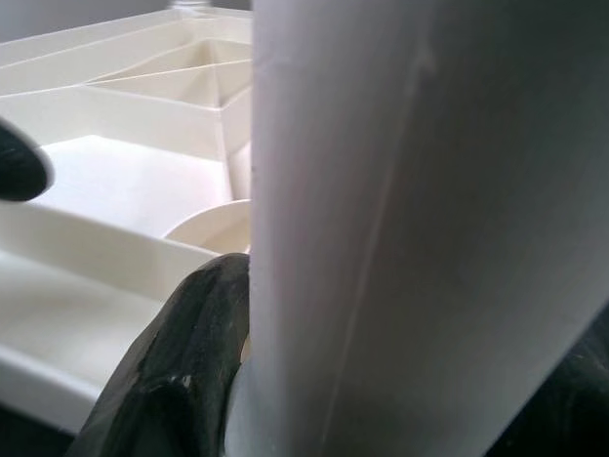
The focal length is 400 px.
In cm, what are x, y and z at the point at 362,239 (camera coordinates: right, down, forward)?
(0.8, 0.2, 5.4)

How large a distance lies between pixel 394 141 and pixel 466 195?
0.037 feet

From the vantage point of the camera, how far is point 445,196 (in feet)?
0.162

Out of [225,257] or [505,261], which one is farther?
[225,257]

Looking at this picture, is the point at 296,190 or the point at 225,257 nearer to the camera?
the point at 296,190

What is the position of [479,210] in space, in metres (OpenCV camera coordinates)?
(0.022, -0.002, 0.050)

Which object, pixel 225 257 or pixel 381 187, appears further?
pixel 225 257

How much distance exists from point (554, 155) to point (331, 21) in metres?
0.031

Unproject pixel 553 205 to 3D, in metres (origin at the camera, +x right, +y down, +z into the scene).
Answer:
(0.032, -0.003, 0.050)

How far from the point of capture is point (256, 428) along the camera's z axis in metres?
0.065

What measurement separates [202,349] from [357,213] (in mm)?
33

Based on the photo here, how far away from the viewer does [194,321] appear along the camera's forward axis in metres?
0.066

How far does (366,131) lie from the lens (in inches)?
1.95

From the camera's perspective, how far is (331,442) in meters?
0.061

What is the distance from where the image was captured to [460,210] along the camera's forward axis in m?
0.050

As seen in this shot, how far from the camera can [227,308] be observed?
0.229 ft

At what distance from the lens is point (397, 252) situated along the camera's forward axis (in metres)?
0.053

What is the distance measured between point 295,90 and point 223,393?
48mm

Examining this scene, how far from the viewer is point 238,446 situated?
0.066 metres

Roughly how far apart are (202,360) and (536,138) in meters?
0.055
